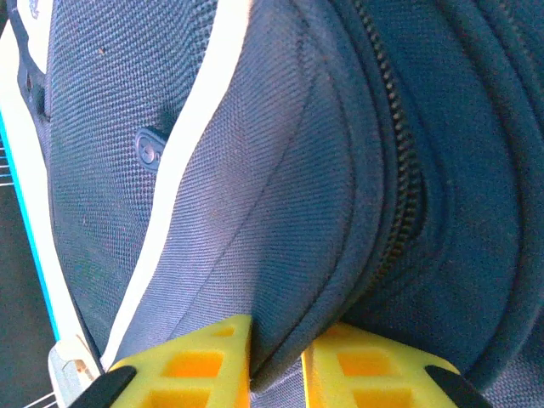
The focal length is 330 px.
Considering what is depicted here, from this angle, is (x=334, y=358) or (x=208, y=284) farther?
(x=208, y=284)

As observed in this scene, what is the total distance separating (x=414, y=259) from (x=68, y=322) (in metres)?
0.662

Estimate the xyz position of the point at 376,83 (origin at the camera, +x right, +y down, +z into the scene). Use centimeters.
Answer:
(2.0, -2.4, 6.4)

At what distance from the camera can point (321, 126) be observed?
6.8cm

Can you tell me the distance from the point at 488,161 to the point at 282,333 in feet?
0.188

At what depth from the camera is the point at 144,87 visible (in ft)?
0.354

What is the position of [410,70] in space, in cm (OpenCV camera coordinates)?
(2.7, -2.7, 6.4)

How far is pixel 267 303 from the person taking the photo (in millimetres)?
85

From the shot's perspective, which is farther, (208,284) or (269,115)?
(208,284)

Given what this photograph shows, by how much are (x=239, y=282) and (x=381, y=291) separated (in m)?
0.039

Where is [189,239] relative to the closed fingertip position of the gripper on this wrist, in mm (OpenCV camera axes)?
(-29, -24, 17)

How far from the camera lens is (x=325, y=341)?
2.87 inches

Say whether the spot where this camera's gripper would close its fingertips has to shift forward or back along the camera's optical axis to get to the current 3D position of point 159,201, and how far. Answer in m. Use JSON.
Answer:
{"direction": "forward", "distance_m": 0.022}

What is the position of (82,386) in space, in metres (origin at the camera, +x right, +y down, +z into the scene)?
(-0.283, 0.265, 0.487)

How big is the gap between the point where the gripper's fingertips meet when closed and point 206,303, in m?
0.029

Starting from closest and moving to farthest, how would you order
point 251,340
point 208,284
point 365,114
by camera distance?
point 365,114
point 251,340
point 208,284

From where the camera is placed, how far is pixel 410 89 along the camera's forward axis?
0.065m

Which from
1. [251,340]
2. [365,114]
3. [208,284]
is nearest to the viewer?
[365,114]

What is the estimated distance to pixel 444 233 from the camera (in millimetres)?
69

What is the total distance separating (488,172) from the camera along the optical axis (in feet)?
0.212

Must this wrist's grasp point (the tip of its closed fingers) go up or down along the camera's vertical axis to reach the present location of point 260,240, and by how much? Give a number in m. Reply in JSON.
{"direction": "up", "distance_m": 0.026}

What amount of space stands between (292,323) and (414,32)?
66 millimetres

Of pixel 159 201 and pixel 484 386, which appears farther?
pixel 159 201

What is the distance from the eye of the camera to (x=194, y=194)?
0.336 feet

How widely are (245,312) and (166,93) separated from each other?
69 millimetres

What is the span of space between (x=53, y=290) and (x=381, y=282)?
2.228 feet

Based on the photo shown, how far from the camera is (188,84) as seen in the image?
9.3 centimetres
